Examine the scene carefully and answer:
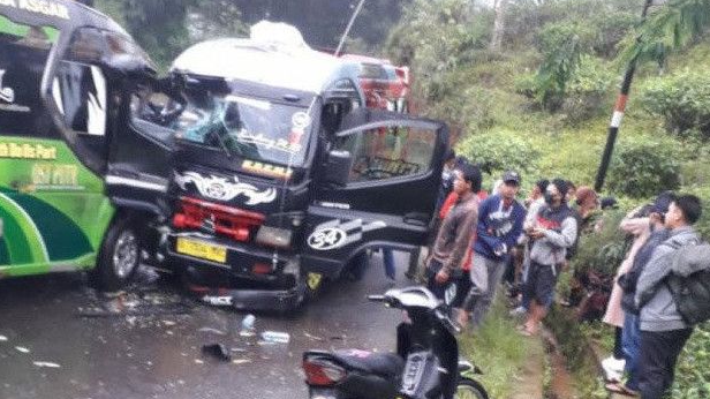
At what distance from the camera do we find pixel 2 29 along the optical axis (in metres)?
6.51

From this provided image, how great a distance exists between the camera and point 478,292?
308 inches

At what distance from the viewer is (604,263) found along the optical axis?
8428 millimetres

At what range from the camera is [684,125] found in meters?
14.9

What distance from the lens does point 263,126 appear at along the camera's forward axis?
27.1 ft

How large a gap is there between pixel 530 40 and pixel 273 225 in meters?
16.3

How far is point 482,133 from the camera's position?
58.4 feet

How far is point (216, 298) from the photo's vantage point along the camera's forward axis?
8.08m

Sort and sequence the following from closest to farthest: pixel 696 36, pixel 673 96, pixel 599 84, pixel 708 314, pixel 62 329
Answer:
pixel 708 314
pixel 62 329
pixel 696 36
pixel 673 96
pixel 599 84

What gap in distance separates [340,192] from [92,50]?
9.07 ft

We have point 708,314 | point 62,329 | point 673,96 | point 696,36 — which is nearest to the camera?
point 708,314

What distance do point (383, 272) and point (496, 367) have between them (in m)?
4.31

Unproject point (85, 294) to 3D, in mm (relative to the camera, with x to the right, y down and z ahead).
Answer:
(-2610, 922, 7815)

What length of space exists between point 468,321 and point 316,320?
5.18 ft

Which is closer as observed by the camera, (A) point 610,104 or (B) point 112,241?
(B) point 112,241

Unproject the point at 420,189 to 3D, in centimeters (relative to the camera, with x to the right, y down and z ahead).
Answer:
(68, -10, 846)

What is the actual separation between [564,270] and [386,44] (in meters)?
16.4

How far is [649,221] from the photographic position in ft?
22.0

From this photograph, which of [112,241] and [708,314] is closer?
[708,314]

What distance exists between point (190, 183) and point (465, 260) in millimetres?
2807

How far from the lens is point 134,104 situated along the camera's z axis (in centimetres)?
802

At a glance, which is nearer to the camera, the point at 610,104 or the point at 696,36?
the point at 696,36

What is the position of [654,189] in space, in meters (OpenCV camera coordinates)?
(4.80, -0.16, 13.20)
